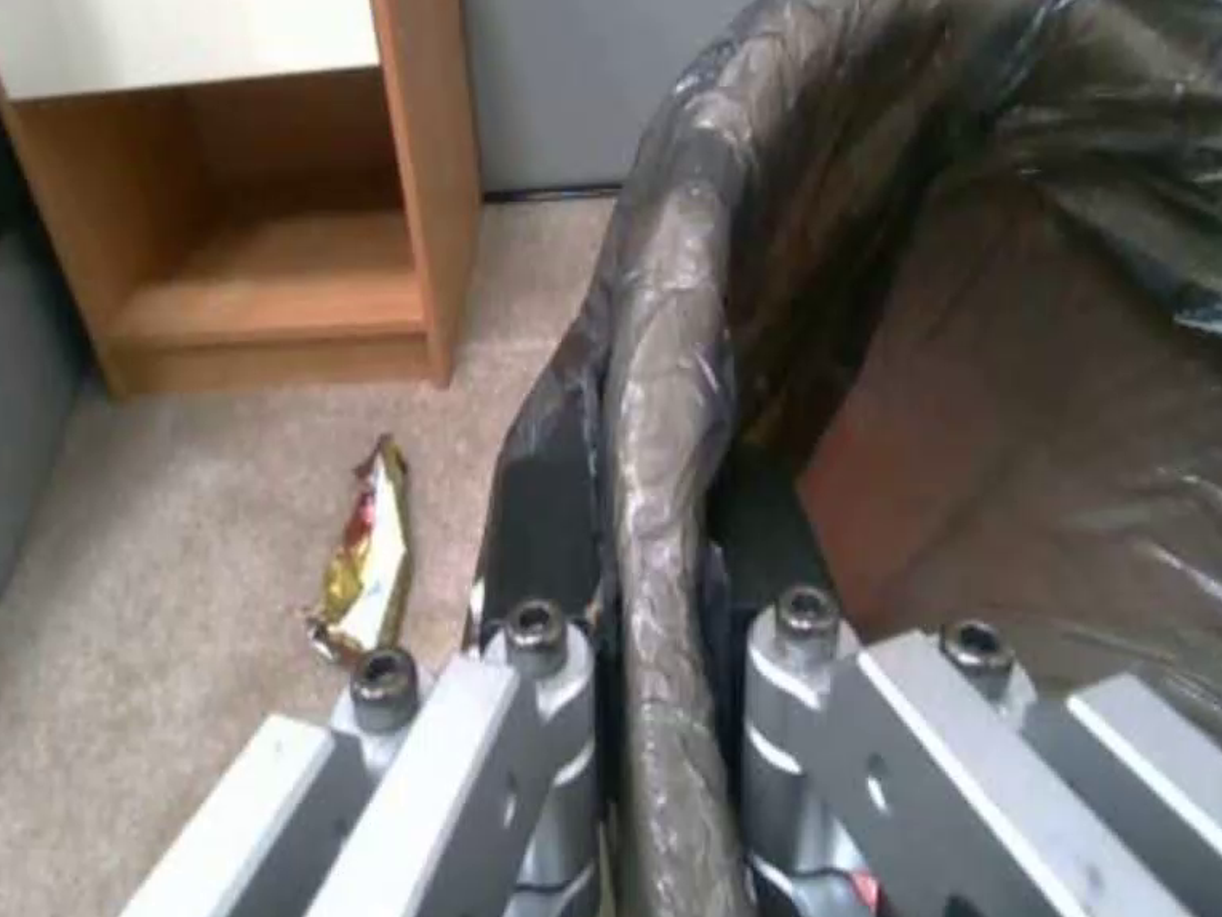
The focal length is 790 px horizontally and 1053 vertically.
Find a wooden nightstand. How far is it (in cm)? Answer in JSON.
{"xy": [211, 16], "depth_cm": 67.1}
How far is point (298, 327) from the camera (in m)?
0.887
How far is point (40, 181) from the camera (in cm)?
77.6
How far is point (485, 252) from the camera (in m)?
1.065
